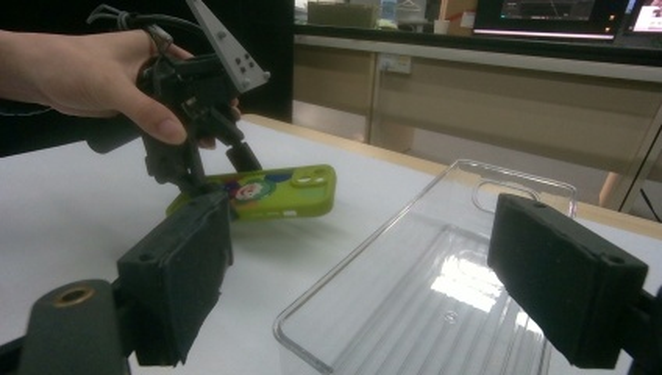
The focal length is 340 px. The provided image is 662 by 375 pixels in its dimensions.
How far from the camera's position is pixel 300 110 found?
10.122 ft

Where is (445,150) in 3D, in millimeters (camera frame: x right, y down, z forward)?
(815, -274, 2395)

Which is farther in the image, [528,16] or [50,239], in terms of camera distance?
[528,16]

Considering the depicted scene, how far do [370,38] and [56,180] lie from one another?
1.07m

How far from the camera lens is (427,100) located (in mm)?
1690

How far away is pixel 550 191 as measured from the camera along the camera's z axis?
0.952 ft

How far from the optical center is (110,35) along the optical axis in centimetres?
25.3

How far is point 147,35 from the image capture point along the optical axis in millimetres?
263

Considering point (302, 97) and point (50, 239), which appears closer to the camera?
point (50, 239)

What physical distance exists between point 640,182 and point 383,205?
4.833 ft

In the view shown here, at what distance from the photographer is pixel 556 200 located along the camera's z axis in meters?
0.28

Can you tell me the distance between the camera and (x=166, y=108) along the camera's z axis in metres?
0.23

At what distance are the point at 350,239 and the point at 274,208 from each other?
87 millimetres

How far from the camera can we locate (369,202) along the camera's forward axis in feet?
1.30

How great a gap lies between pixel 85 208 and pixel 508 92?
1.58 metres

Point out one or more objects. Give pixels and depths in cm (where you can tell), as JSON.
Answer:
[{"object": "clear tray", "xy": [436, 297]}, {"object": "case", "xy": [289, 191], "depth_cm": 29.9}]

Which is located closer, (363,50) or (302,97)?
(363,50)

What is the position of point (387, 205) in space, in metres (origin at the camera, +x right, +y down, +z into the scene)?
(0.066, 0.018, 0.391)
